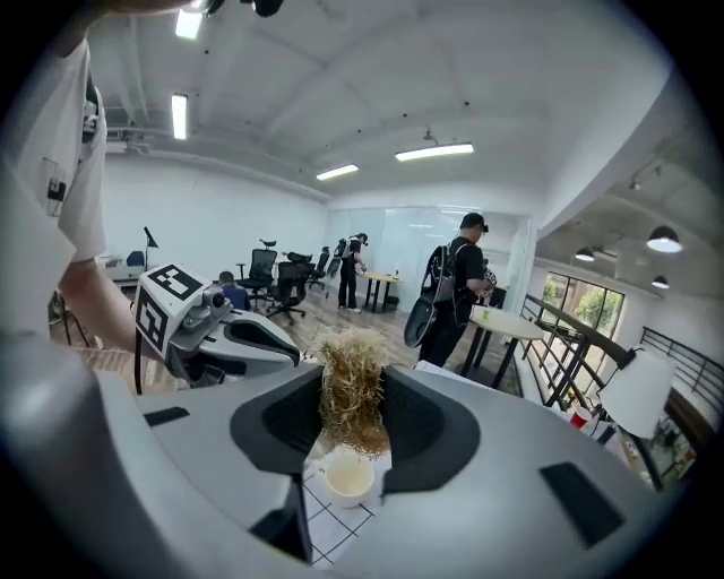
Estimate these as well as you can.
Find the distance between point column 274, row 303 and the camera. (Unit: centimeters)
Depth: 310.7 cm.

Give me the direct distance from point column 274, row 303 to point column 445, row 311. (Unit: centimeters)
Roughly 292.4 cm.

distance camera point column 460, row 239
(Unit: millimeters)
Estimated at 1262 mm.

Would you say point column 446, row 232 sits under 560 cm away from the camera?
yes

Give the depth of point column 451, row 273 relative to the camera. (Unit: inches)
I'd say 47.7 in.

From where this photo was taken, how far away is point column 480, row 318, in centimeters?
Approximately 148.9 cm.

